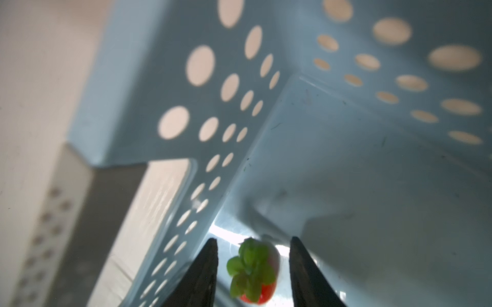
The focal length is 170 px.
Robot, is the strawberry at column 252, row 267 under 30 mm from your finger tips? yes
